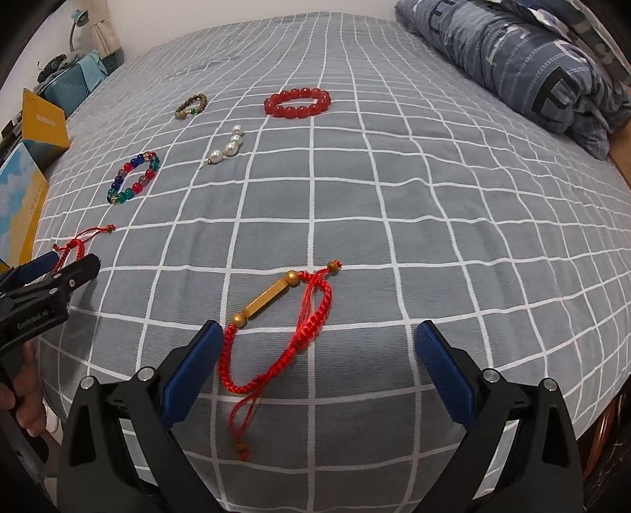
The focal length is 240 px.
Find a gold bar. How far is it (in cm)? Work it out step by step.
Location: (268, 296)
Endpoints: (243, 315), (286, 281)
Size in pixels = sqrt((286 - 243)**2 + (315 - 281)**2) = 55 px
Real size ~ 2.9 cm
Distance from the camera = focal length * real size / size in pixels = 240 * 2.9 / 55 = 12.7 cm
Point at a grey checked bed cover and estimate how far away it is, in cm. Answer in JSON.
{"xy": [476, 221], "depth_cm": 15.9}
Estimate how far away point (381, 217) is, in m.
0.159
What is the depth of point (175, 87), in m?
0.351
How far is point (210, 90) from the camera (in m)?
0.297
